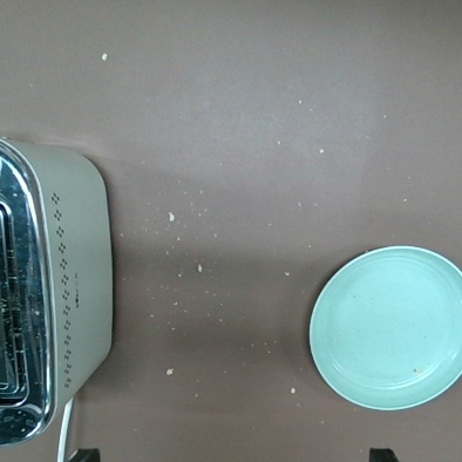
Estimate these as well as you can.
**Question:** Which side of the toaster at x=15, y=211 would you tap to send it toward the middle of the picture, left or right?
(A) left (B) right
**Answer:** A

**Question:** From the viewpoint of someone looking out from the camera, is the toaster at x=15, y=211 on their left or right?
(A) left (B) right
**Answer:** A

